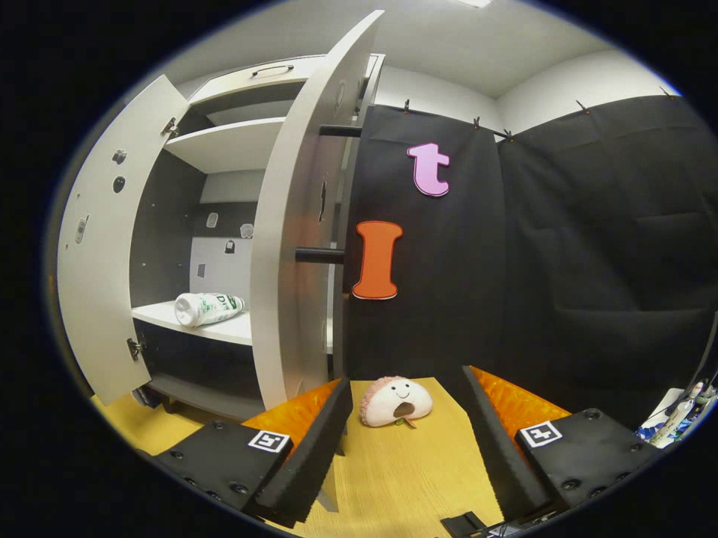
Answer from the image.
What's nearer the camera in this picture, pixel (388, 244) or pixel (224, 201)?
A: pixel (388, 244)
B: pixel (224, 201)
B: pixel (224, 201)
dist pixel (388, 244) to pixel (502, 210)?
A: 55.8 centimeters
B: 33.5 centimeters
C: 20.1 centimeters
A: 55.8 centimeters
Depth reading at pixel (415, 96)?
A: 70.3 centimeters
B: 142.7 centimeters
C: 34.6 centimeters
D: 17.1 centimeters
B: 142.7 centimeters
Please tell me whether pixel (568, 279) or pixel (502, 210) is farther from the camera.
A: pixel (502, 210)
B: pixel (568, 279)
A: pixel (502, 210)
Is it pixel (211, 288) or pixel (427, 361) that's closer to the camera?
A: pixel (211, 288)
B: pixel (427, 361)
A: pixel (211, 288)
